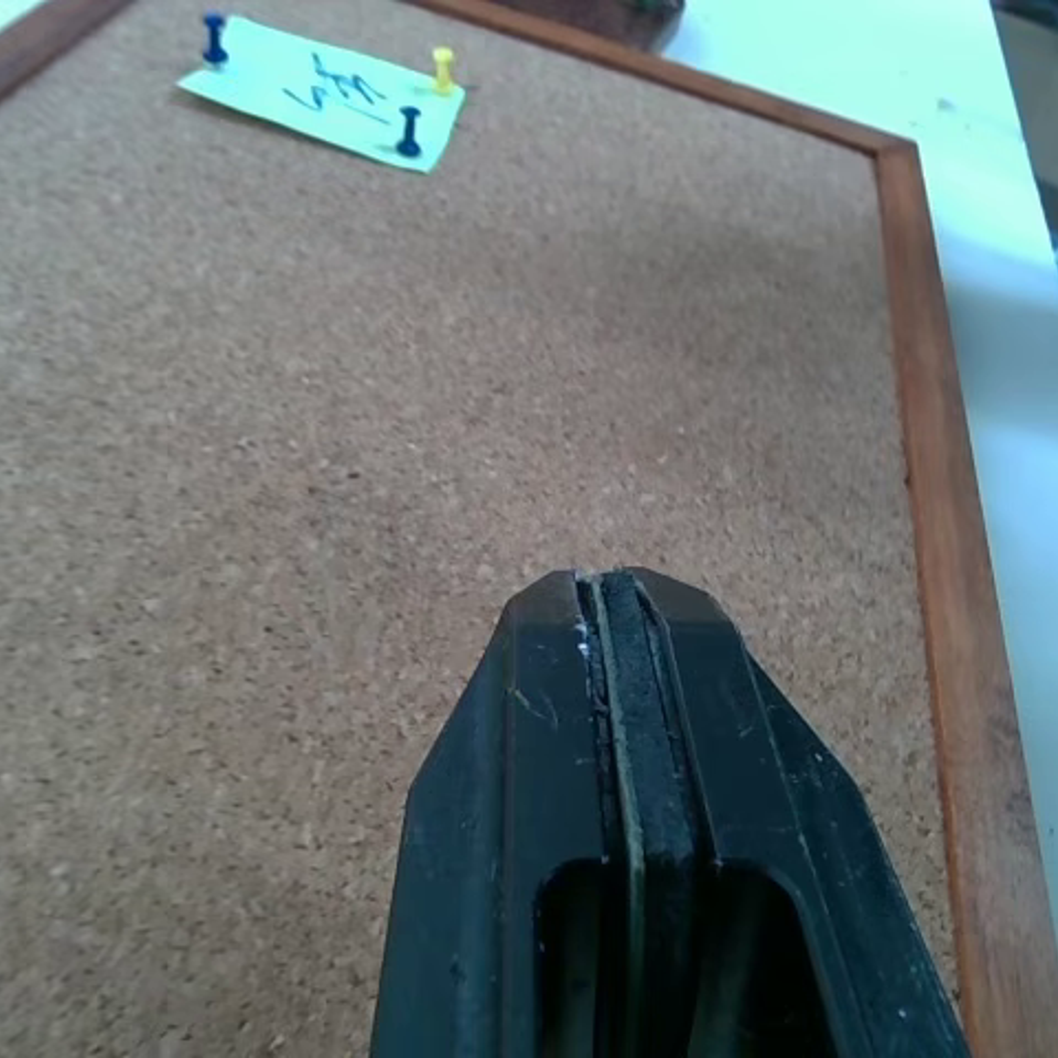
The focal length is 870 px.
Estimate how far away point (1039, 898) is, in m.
0.157
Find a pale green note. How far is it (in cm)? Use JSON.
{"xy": [340, 98], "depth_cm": 27.3}
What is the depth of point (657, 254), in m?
0.261
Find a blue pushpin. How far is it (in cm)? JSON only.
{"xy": [411, 148], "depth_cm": 26.1}
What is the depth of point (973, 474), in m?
0.222
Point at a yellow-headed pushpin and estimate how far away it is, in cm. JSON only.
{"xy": [444, 56], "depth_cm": 28.3}
